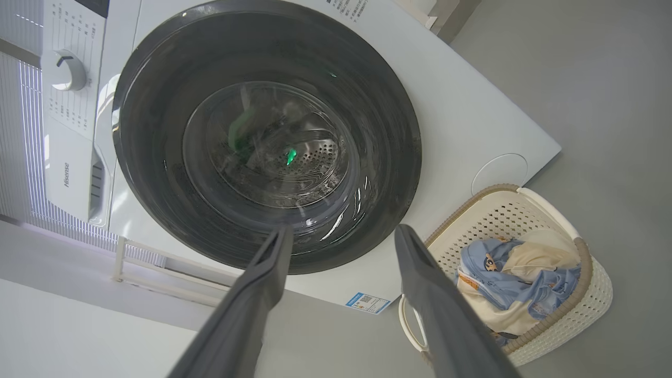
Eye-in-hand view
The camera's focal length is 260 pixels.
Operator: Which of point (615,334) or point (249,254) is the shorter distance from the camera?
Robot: Point (615,334).
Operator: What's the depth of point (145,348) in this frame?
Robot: 1.410 meters.
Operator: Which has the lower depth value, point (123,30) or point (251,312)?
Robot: Point (251,312).
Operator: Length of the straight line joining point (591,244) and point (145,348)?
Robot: 1.924 meters.
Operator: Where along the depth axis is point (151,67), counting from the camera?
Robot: 0.304 meters.
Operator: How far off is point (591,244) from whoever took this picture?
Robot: 0.391 meters.
